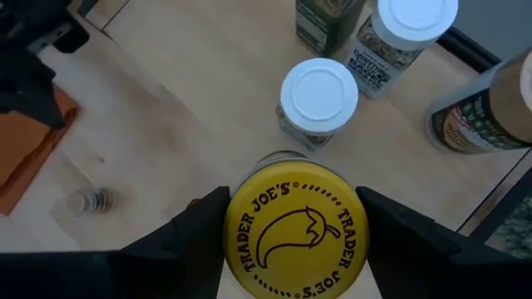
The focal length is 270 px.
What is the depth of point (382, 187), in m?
0.25
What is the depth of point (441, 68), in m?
0.25
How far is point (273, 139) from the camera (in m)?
0.26
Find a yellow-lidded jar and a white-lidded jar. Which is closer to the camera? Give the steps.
Yellow-lidded jar: at (296, 226), depth ≈ 8.1 cm
White-lidded jar: at (318, 95), depth ≈ 15.4 cm
Compare the depths: 8.1 < 15.4
Closer to the camera: yellow-lidded jar
